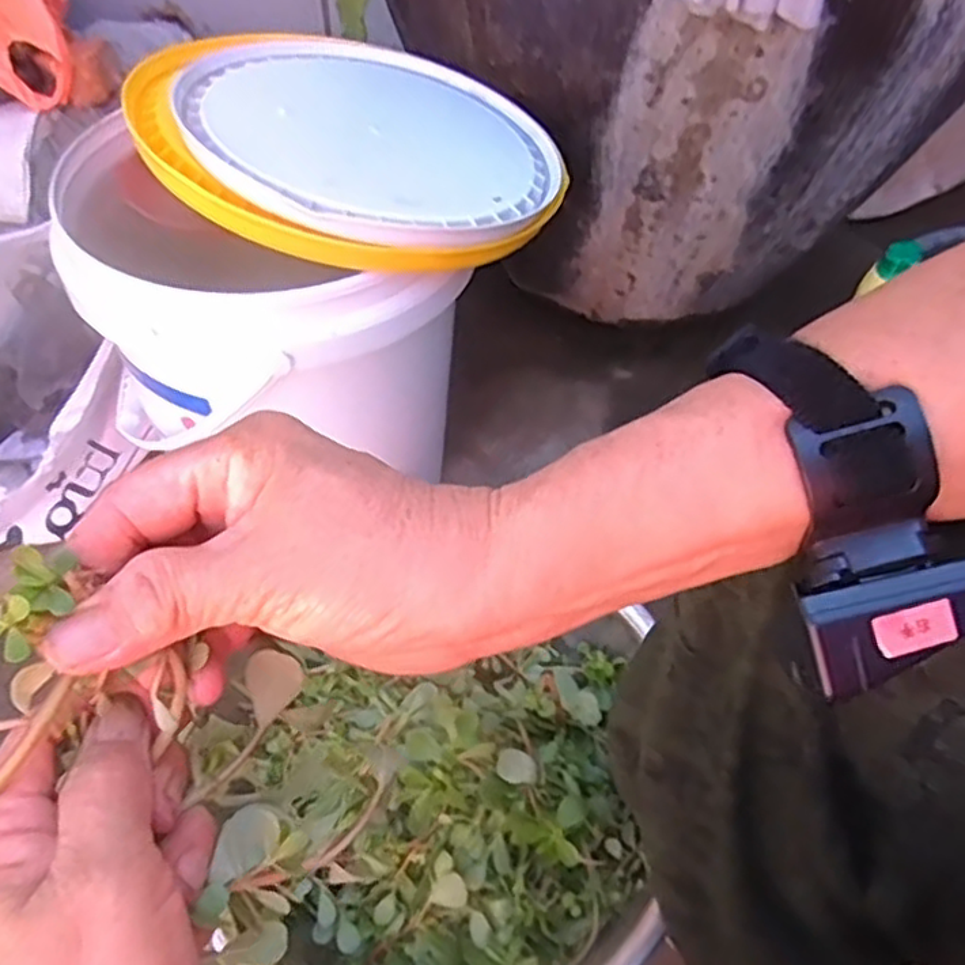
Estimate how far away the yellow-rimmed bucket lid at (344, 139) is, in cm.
57.0
